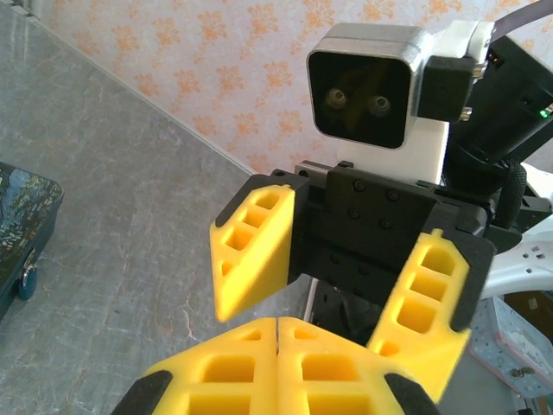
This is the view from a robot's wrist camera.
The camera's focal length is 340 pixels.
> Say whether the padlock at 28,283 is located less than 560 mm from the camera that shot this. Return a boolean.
true
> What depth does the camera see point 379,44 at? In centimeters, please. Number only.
12.3
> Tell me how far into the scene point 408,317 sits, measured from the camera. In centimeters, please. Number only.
11.5
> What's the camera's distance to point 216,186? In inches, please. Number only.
23.3
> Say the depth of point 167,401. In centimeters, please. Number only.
5.5
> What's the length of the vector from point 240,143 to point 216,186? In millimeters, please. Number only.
172
